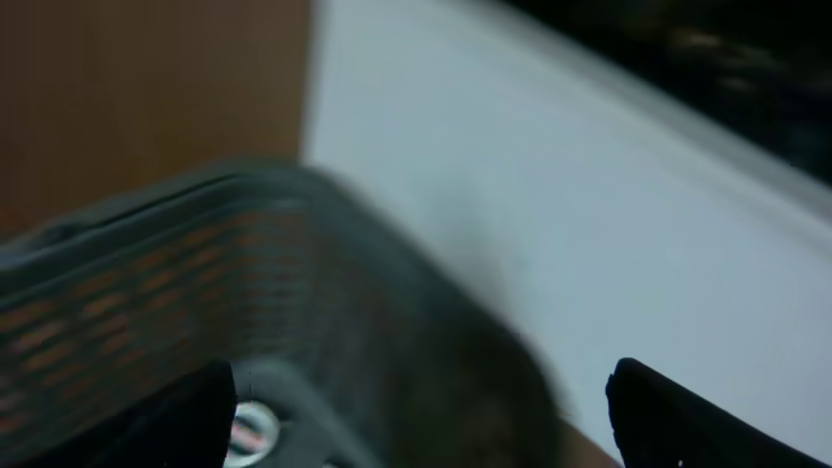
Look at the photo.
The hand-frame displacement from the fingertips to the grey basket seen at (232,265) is 15.3 cm to the left, 10.2 cm down and 22.7 cm forward.
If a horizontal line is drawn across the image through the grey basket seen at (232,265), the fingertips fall below it.
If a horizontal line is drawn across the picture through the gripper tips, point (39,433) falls below it.
